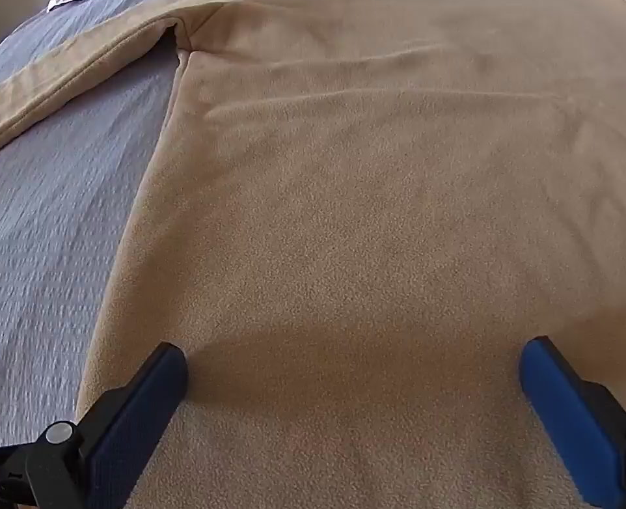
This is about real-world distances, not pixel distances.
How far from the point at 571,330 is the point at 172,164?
15.7cm

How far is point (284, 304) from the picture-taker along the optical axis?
120 mm

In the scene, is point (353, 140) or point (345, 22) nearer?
point (353, 140)

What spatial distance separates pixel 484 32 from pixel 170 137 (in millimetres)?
192

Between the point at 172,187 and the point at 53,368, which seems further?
the point at 172,187

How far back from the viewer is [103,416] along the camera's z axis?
74 mm

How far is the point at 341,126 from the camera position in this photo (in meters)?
0.161

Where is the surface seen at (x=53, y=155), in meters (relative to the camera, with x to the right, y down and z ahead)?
(-0.144, -0.051, 0.182)

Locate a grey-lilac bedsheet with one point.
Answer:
(4,225)

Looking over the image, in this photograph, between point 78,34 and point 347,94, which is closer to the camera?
point 347,94

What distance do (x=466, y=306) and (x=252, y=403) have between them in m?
0.068

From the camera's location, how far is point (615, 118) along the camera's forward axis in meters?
0.157

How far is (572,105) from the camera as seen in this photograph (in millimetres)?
162

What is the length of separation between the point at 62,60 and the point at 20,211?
0.157 meters

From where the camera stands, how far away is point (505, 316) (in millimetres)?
111

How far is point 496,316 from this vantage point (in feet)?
0.364

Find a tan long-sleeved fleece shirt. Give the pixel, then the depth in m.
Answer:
(388, 173), 0.145 m

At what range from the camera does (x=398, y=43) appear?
0.649ft

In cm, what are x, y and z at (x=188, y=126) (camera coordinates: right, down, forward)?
(-5.6, -5.6, 16.7)
